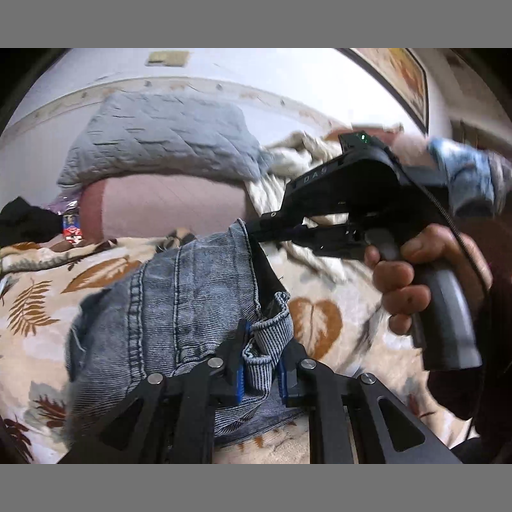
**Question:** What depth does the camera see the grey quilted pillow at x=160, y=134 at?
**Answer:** 37.4cm

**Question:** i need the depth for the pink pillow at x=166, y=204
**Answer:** 45.7cm

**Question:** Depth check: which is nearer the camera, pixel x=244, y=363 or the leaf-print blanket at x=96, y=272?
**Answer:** Pixel x=244, y=363

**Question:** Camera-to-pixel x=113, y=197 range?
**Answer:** 38.7cm

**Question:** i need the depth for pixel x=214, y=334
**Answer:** 12.7cm

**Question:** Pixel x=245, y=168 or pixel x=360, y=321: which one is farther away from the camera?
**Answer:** Pixel x=245, y=168

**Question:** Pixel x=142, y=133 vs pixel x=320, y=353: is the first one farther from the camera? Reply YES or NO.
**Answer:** YES

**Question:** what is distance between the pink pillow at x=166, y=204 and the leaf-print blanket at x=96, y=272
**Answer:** 25.8cm

